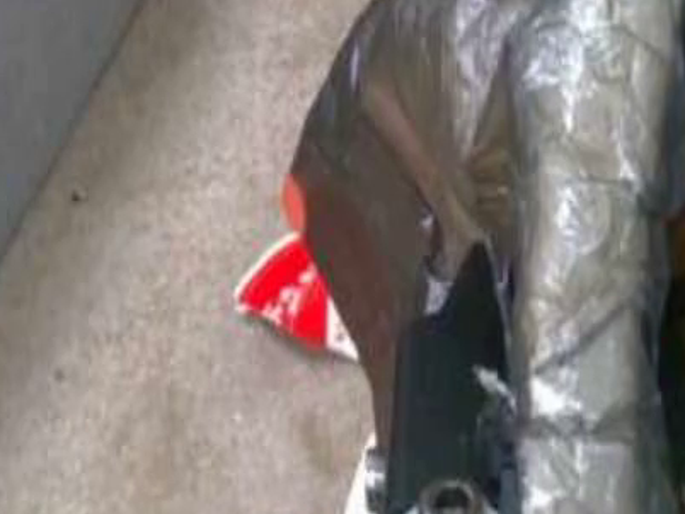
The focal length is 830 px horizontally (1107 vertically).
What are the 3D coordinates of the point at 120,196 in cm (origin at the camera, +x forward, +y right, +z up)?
(67.2, -17.3, 3.4)

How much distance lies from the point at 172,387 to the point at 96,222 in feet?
0.443

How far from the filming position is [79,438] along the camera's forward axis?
57.7 cm

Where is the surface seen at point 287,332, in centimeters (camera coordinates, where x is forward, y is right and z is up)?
(59.7, -3.8, -4.2)

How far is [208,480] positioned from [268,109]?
0.252 metres

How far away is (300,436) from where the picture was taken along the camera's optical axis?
558mm

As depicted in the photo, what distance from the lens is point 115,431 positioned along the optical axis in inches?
22.66

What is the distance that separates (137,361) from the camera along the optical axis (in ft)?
1.968

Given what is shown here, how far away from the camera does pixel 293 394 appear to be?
1.883ft

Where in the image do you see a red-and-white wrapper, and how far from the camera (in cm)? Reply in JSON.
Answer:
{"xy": [297, 293], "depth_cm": 55.7}

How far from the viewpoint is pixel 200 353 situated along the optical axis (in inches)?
23.52

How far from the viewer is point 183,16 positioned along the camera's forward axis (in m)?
0.761

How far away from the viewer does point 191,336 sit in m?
0.604

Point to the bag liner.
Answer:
[604,74]

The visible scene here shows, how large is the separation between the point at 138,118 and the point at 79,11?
77 mm
